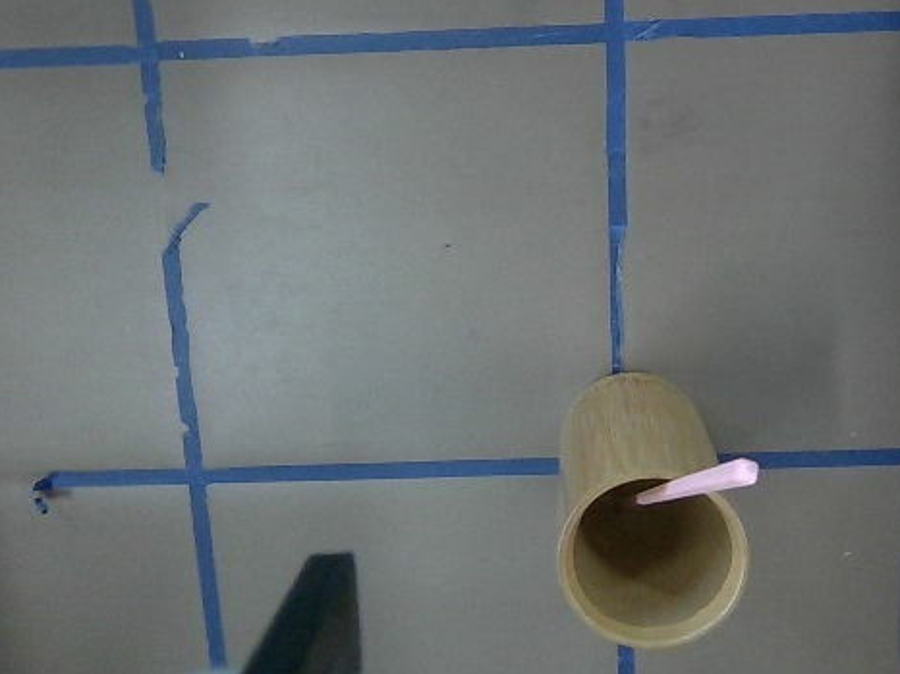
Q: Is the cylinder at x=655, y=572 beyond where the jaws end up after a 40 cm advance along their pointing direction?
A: No
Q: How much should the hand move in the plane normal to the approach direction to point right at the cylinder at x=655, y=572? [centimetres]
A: Right: 3.3 cm and down: 12.2 cm
